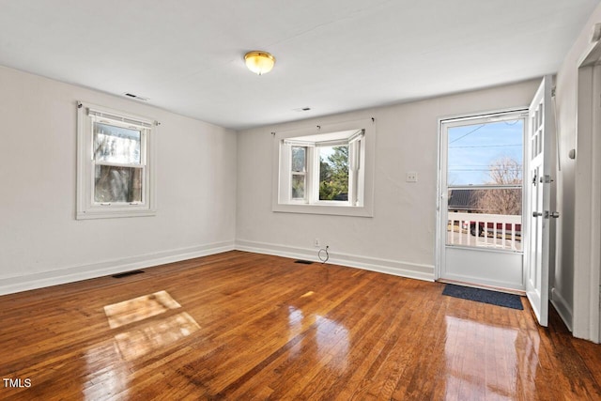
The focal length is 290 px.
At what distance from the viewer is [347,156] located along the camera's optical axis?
4.88 metres

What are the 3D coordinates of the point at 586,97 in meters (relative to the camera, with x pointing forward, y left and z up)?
(2.12, -2.10, 0.76)

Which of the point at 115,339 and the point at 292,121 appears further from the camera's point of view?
the point at 292,121

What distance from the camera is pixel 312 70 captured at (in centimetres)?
297

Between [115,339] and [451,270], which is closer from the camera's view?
[115,339]

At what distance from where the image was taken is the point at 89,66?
114 inches

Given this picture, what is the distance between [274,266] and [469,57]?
136 inches

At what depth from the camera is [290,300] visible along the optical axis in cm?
290

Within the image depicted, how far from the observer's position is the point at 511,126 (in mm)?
3363

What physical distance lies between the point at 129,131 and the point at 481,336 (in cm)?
469

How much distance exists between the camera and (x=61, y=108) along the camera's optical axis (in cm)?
335

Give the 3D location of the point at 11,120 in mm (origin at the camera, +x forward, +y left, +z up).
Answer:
(2998, 3009, 832)

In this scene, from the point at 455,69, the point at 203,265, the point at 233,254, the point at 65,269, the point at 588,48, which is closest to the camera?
the point at 588,48

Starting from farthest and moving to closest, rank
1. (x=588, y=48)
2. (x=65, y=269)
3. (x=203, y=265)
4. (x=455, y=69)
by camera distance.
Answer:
(x=203, y=265)
(x=65, y=269)
(x=455, y=69)
(x=588, y=48)

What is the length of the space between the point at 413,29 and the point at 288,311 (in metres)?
2.55

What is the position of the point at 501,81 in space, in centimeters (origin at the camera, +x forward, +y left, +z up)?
(315, -221, 131)

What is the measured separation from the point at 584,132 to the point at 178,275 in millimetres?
4302

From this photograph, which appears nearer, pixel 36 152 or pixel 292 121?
pixel 36 152

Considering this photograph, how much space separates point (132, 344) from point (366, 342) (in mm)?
1630

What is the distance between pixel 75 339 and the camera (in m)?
2.04

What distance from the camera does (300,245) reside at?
16.1 ft

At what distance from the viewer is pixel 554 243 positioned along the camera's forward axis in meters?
2.83

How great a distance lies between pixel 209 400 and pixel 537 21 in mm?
3241
